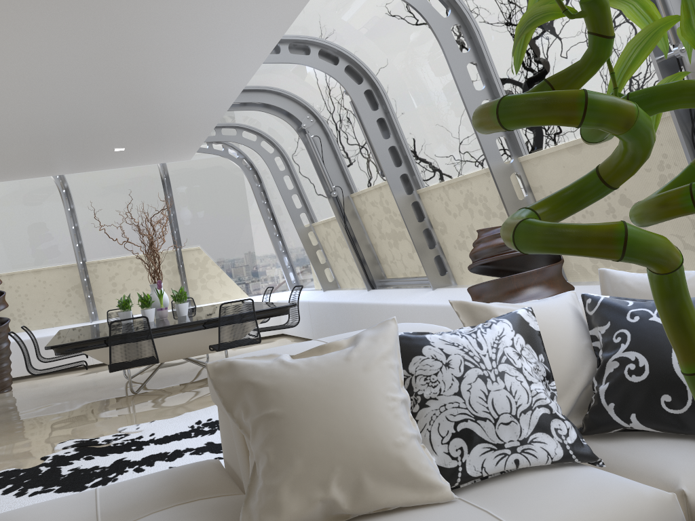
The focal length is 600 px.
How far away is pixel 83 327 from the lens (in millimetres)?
8030

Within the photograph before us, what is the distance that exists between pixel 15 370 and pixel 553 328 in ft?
31.6

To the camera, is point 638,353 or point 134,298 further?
point 134,298

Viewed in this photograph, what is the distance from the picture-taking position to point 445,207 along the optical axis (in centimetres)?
568

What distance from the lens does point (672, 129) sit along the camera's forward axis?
11.2 feet

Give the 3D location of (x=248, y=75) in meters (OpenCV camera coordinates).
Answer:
(-0.88, -1.65, 5.36)

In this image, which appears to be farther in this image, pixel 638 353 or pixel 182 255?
pixel 182 255

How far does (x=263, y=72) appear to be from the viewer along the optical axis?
6393 mm

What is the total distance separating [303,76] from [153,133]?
1877mm

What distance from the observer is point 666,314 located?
1.17 feet

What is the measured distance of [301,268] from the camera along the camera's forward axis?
10.3m

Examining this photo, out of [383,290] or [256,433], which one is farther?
[383,290]

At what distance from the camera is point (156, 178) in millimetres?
9799

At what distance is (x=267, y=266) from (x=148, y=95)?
5351mm

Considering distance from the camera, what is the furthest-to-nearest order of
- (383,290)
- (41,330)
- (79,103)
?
(41,330)
(383,290)
(79,103)

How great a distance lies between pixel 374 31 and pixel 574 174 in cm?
222

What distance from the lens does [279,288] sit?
35.3 ft

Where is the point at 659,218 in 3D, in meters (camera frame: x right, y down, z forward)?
(0.21, -0.03, 0.40)

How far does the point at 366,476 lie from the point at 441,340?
52 cm

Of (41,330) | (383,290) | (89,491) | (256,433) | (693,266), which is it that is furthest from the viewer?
(41,330)

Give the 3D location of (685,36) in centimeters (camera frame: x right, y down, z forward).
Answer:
(25, -17, 45)

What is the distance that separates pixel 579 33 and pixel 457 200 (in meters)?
1.99

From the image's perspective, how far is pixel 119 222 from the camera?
32.5 ft
